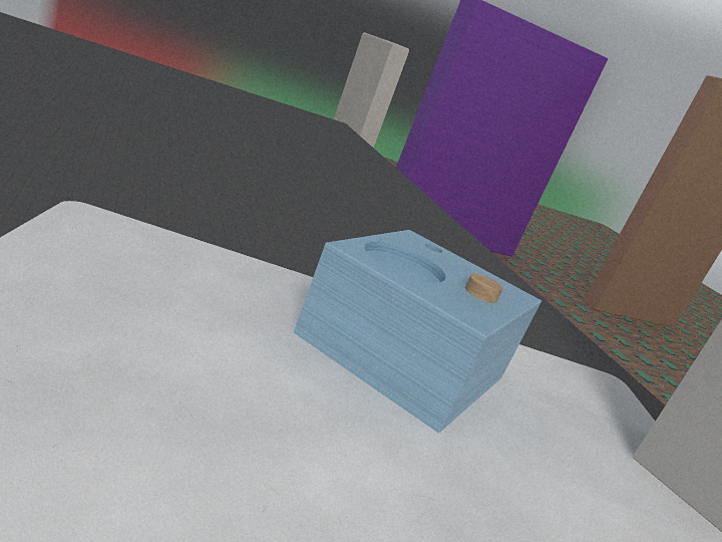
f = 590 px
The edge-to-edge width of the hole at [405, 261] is 1.8 in.
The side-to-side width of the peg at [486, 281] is 0.7 in.
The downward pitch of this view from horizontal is 20°.
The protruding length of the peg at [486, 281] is 0.3 in.
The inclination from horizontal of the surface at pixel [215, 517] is 0°.
